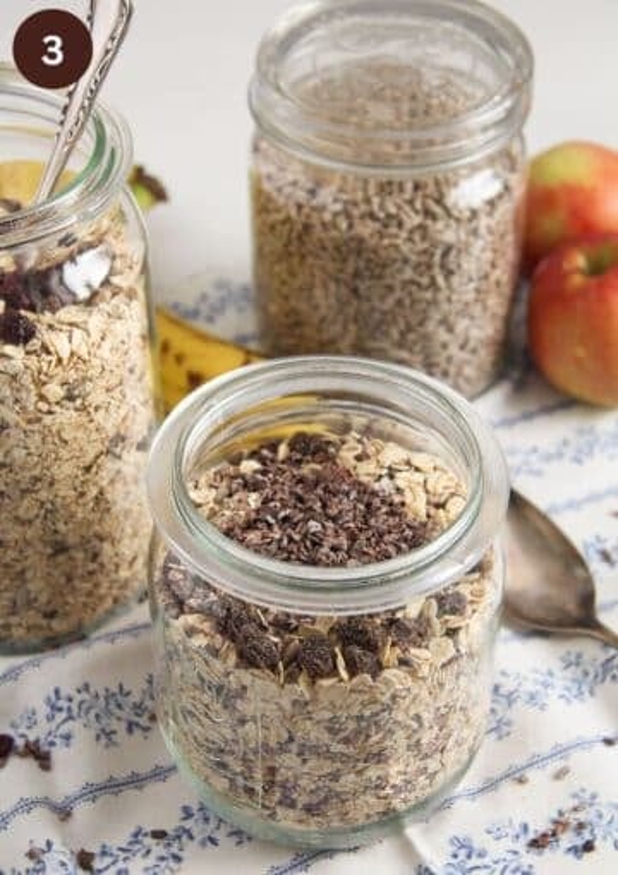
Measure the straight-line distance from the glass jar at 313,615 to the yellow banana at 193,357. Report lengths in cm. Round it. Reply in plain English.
Straight-line distance, the glass jar at 313,615 to the yellow banana at 193,357: 21 centimetres.
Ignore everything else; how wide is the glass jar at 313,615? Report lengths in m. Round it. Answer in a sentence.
The breadth of the glass jar at 313,615 is about 0.11 metres.
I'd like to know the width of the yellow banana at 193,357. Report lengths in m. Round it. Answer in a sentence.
The width of the yellow banana at 193,357 is 0.03 metres.
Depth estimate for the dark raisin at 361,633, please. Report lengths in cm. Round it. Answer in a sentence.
In this image, the depth of the dark raisin at 361,633 is roughly 74 centimetres.
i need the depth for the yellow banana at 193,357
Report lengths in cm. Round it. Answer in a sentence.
The range from the camera to the yellow banana at 193,357 is 93 centimetres.
